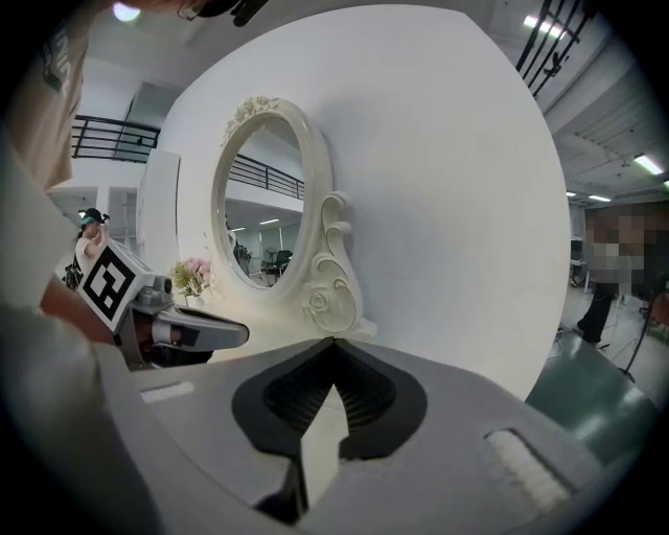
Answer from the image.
Q1. What distance separates the spot at pixel <373, 229> from the camera?
A) 0.691 metres B) 0.343 metres
A1. B

Q2. From where the camera sits, does the spot at pixel <227, 235> lie nearer than the spot at pixel <400, 222>?
A) Yes B) No
A2. B

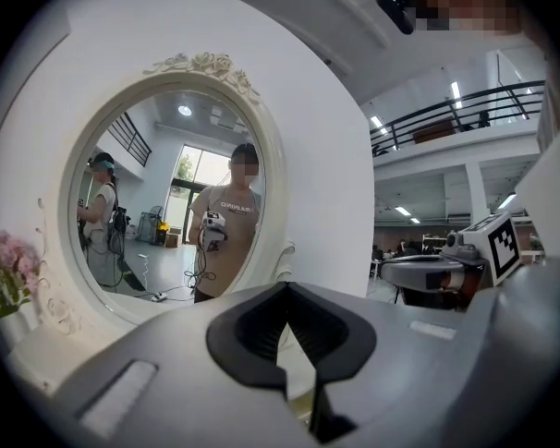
Q3. What distance separates the spot at pixel <320, 183> from the camera?
A) 0.431 metres B) 0.284 metres C) 0.187 metres
A3. A

Q4. From where the camera sits, does the spot at pixel <408, 269> lie nearer than the spot at pixel <235, 128>?
A) Yes B) No
A4. A

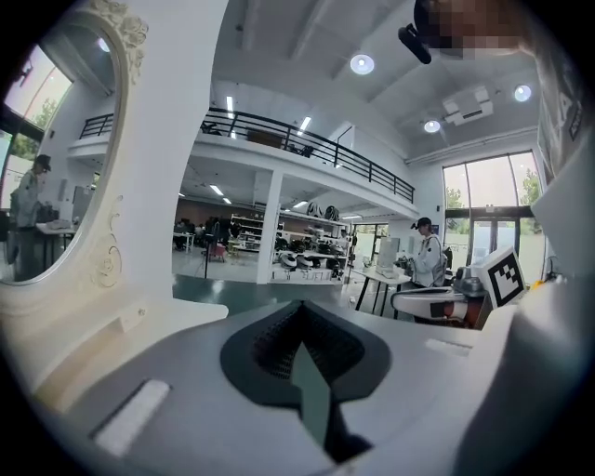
Q5. What distance separates the spot at pixel <321, 123> from the camera?
A) 7.054 metres B) 3.969 metres C) 2.233 metres D) 12.535 metres
A5. B

Q6. From where the camera sits, does the spot at pixel <350, 193> lie nearer than the spot at pixel <390, 216>?
A) No B) Yes
A6. B

